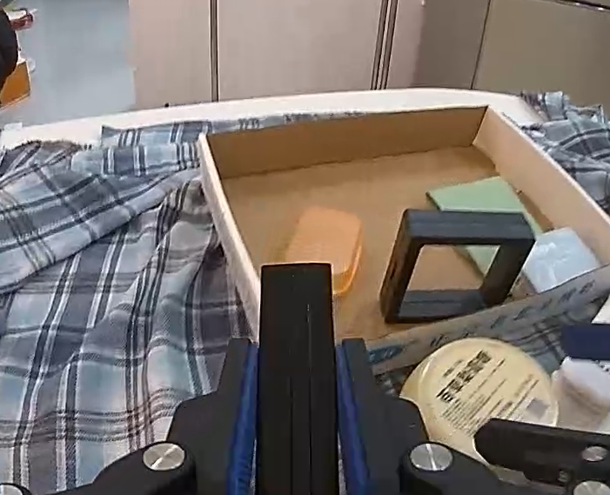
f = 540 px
Which is the far one, the spot at column 389, row 155 or the spot at column 9, row 27?
[A] the spot at column 389, row 155
[B] the spot at column 9, row 27
Answer: [B] the spot at column 9, row 27
Work out how far the spot at column 351, row 372 is from the camera's viewpoint.
[A] 6.9 cm
[B] 10.8 cm
[C] 26.1 cm
[D] 16.8 cm
Answer: [B] 10.8 cm
Work out whether the spot at column 11, row 81 or the spot at column 417, row 135 is the more distant one.
[A] the spot at column 11, row 81
[B] the spot at column 417, row 135
Answer: [A] the spot at column 11, row 81
Is the spot at column 525, row 250 less than 60 cm from the camera?
[A] No
[B] Yes
Answer: [B] Yes
Quick one: depth of the spot at column 378, row 352?
[A] 24.7 cm
[B] 15.3 cm
Answer: [A] 24.7 cm
